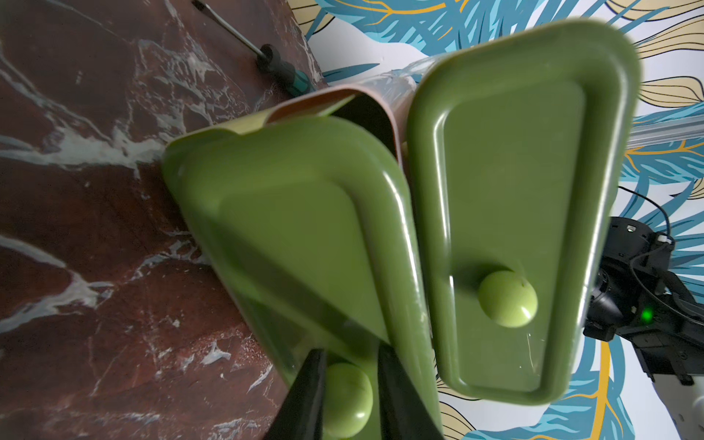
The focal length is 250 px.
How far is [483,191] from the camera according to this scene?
8.9 centimetres

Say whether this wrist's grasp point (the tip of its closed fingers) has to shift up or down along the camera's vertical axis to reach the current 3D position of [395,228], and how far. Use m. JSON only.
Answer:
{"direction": "up", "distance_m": 0.048}

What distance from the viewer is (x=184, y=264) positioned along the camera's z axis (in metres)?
0.165

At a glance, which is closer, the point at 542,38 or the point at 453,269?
the point at 542,38

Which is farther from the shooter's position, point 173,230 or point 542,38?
point 173,230

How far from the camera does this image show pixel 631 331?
0.285 meters

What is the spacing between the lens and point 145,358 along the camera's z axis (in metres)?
0.138

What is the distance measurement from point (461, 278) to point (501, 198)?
0.122 ft

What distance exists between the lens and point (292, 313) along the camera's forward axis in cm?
9.4

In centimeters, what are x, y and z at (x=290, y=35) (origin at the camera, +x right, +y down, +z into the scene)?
(-8.1, -23.3, 33.3)

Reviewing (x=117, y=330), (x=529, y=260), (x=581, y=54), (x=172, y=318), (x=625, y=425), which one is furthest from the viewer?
(x=625, y=425)

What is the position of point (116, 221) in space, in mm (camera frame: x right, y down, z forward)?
(-126, 1, 132)

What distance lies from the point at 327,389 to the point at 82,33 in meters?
0.200

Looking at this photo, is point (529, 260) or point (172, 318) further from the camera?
point (172, 318)

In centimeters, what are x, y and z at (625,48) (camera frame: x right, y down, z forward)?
(7.6, -4.4, 6.8)

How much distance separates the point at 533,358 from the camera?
0.432 ft

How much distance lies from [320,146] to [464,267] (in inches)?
3.09

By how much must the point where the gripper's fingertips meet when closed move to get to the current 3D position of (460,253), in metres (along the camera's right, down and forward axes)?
(0.045, -0.037, 0.007)

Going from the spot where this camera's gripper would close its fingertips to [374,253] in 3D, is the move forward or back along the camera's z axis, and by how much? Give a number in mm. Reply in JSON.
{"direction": "back", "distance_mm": 20}

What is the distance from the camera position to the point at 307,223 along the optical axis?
0.251 feet

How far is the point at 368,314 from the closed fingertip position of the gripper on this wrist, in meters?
0.022

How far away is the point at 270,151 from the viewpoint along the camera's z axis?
6.9 cm

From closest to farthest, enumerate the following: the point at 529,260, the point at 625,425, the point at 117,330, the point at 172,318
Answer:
the point at 529,260, the point at 117,330, the point at 172,318, the point at 625,425

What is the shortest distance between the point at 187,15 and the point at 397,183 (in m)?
0.224

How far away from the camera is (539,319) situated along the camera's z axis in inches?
4.53
